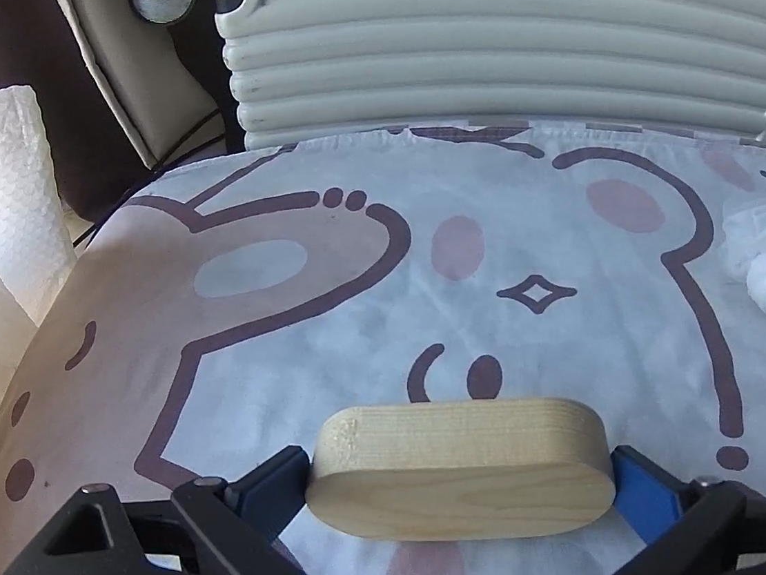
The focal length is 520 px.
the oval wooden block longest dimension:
3.1 in
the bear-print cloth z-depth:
9.9 in
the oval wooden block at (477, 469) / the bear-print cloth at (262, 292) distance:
6.8 in
